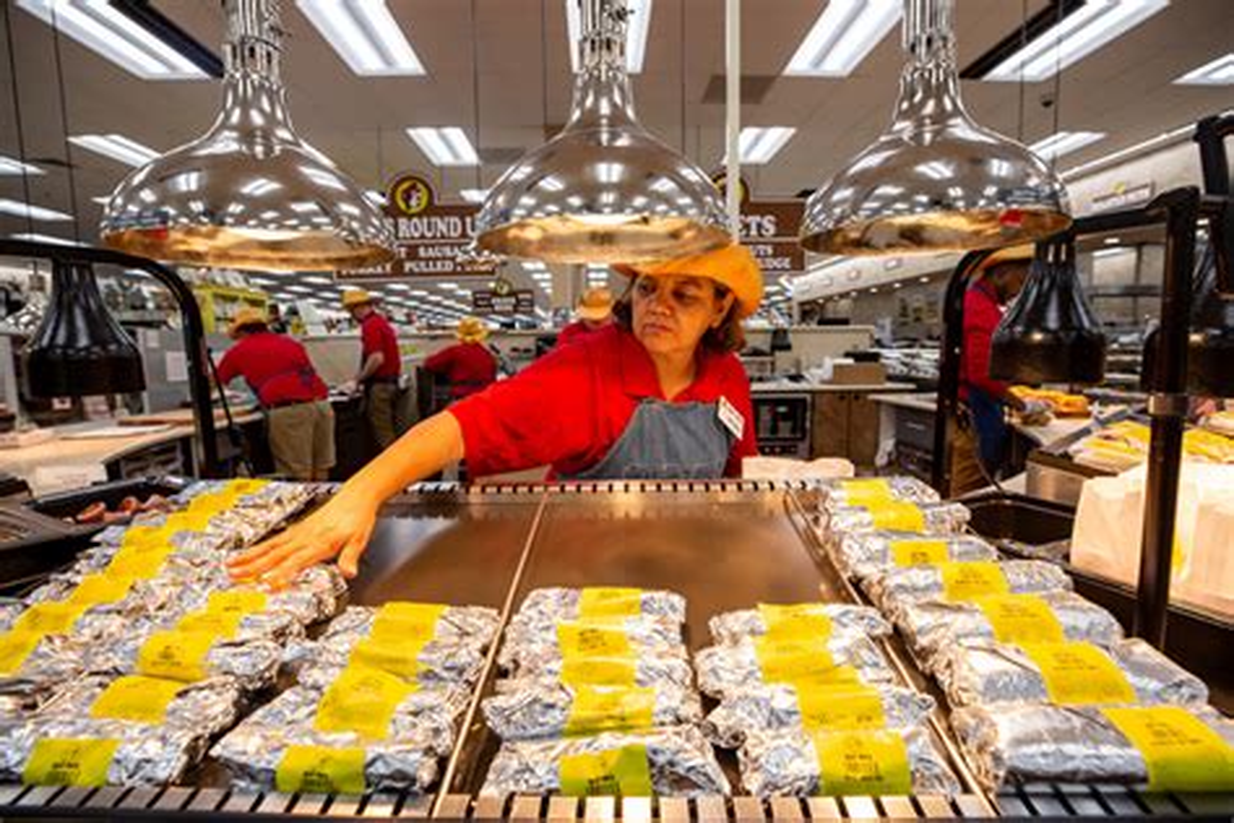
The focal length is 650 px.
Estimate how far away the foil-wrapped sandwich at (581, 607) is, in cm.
88.2
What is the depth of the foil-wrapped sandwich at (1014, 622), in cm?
79.5
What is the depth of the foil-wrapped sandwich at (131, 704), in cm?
68.0
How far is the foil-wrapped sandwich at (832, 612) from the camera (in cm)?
82.2
